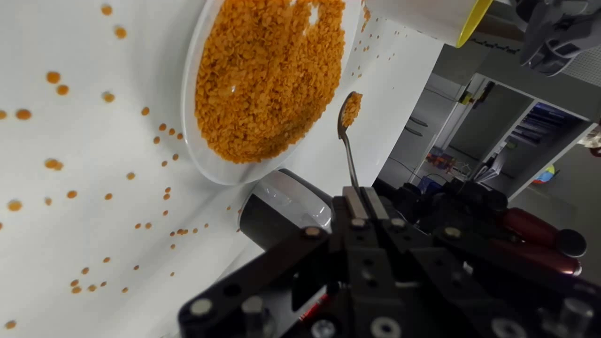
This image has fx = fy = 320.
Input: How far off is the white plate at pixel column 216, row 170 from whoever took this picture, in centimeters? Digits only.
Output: 22.4
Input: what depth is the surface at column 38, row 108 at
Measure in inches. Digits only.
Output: 5.0
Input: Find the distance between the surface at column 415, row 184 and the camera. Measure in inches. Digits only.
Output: 106.6
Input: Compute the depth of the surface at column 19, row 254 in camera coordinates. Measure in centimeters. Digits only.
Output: 15.2
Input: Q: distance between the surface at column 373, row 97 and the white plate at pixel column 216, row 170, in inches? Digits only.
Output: 13.6
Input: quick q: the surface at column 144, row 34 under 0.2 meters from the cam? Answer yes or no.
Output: yes
